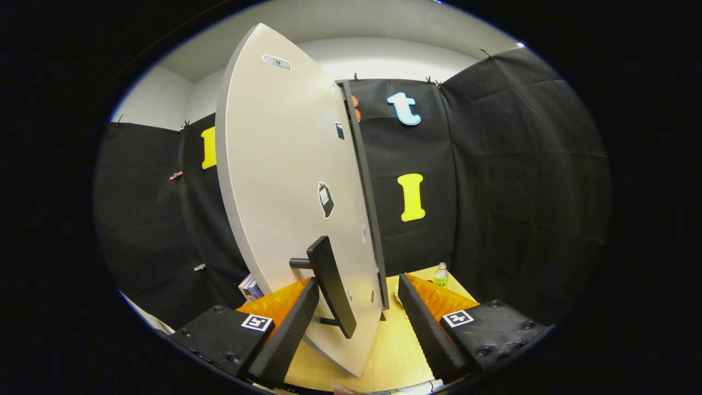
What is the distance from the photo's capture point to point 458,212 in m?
0.964

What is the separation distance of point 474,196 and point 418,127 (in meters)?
0.549

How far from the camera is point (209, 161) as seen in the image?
740 mm

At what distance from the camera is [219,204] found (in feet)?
2.540

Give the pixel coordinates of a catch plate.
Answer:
[276,62]

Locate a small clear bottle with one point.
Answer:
(441, 275)

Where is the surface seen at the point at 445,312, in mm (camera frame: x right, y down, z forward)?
(52, 71, 76)

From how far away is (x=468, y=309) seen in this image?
6.5 cm

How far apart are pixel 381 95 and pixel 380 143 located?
35.2 centimetres

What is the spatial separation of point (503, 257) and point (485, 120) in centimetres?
82.3

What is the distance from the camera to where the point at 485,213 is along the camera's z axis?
2.619 ft

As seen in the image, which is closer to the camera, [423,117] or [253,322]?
[253,322]

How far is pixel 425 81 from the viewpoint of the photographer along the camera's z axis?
2.689 ft

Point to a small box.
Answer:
[250, 287]

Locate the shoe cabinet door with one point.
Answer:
(285,181)

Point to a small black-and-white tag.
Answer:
(326,199)

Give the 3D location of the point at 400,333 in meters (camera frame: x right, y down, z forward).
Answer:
(0.157, 0.517, 0.457)

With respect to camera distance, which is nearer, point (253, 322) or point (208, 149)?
point (253, 322)

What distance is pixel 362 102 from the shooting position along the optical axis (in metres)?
0.843

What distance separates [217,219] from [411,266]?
118.1cm

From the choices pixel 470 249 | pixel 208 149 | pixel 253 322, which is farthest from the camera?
pixel 470 249

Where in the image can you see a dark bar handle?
(332, 285)

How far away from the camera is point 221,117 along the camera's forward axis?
0.278ft
